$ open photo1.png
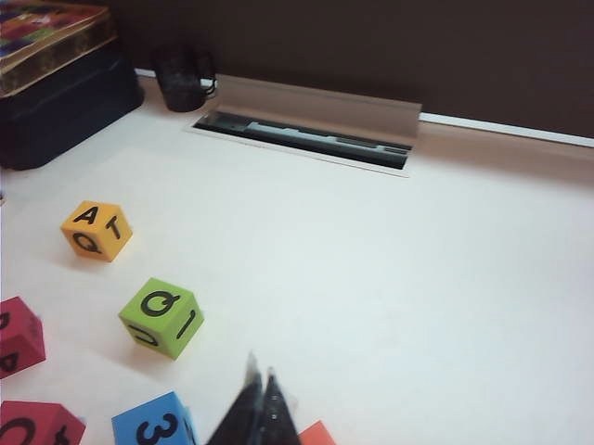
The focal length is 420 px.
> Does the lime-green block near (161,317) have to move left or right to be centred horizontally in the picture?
Right.
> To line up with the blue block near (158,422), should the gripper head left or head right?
Left.
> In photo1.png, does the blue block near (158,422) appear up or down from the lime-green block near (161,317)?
Down.
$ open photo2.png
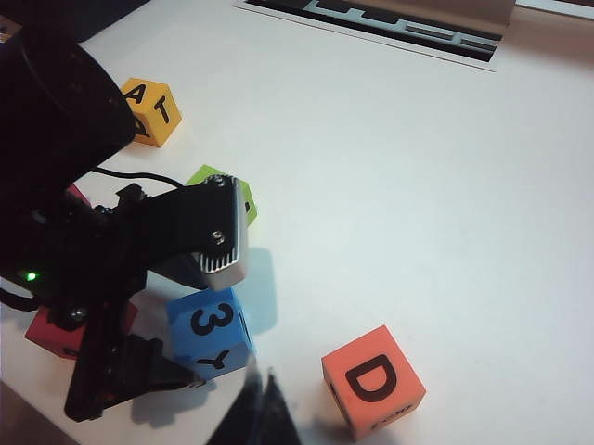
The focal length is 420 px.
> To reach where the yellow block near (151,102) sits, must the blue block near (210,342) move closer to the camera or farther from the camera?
Farther.
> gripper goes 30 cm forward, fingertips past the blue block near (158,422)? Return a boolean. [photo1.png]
True
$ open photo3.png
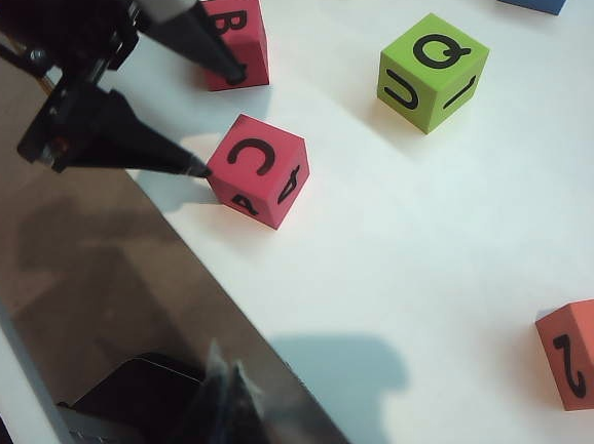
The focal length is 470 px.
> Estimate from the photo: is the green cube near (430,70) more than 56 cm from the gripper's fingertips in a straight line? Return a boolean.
False
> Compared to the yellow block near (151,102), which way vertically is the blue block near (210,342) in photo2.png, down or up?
Down.
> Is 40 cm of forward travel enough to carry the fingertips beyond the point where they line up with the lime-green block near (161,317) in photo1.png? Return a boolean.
True
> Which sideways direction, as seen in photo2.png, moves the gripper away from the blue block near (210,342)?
Right.
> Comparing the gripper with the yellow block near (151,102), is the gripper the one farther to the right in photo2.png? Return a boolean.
True
